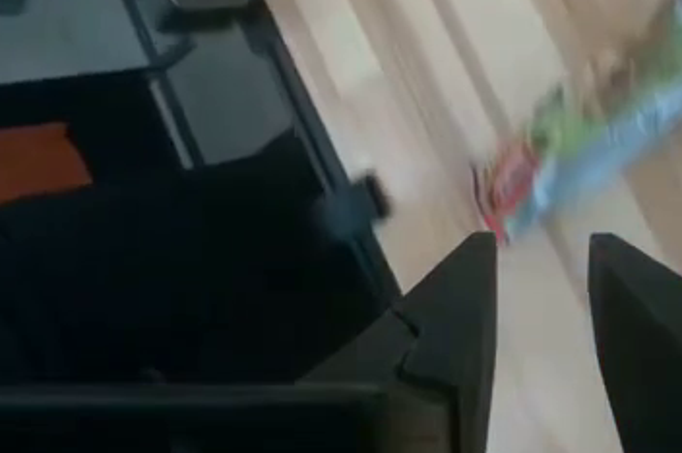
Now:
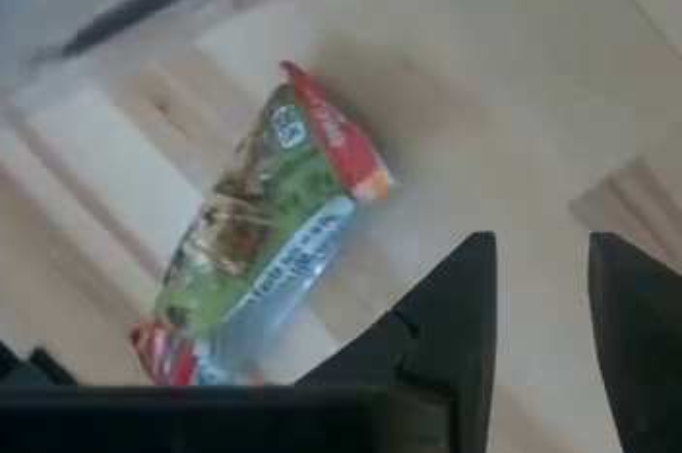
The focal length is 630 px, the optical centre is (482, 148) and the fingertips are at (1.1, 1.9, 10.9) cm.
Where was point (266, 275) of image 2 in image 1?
[624, 124]
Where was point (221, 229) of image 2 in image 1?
[602, 78]
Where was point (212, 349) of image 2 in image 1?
[552, 181]
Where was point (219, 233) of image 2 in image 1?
[599, 81]
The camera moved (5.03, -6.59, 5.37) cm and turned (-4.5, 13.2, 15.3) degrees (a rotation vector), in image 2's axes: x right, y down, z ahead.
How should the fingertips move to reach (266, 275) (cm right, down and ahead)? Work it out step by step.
Same point in image 1: (624, 124)
Lens distortion: small
Corrected for the turn = (624, 124) rotated by (4.5, -13.2, -15.3) degrees = (461, 59)
Parallax in y = 59 - 275 = -216 px
Pixels from centre = 59 - 148 = -89 px
Depth = (focal length × move down - pixels from centre × move ahead) / parallax = (630 × (-6.59) - (-89) × 5.37) / (-216) = (-4151.7 - (-477.93)) / (-216) = -3673.77 / (-216) = 17.0 cm
Right of the camera = (x - centre x) × depth / focal length = (266 - 482) × 17.0 / 630 = -5.8 cm
Down from the camera = (y - centre y) × depth / focal length = (275 - 148) × 17.0 / 630 = 3.4 cm
From the fingertips = (right, down, depth) - fingertips = (-5.8, 3.4, 17.0) - (1.1, 1.9, 10.9) = (-6.9, 1.5, 6.1) cm
Would closing now pinch that exact spot? no
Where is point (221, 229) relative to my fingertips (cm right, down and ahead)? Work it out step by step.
Same point in image 1: (602, 78)
Lens distortion: small
Corrected for the turn = (602, 78) rotated by (4.5, -13.2, -15.3) degrees = (428, 19)
Parallax in y = 19 - 229 = -210 px
Pixels from centre = 19 - 148 = -129 px
Depth = (focal length × move down - pixels from centre × move ahead) / parallax = (630 × (-6.59) - (-129) × 5.37) / (-210) = (-4151.7 - (-692.73)) / (-210) = -3458.97 / (-210) = 16.5 cm
Right of the camera = (x - centre x) × depth / focal length = (221 - 482) × 16.5 / 630 = -6.8 cm
Down from the camera = (y - centre y) × depth / focal length = (229 - 148) × 16.5 / 630 = 2.1 cm
From the fingertips = (right, down, depth) - fingertips = (-6.8, 2.1, 16.5) - (1.1, 1.9, 10.9) = (-7.9, 0.2, 5.6) cm
Would closing now pinch that exact spot? no
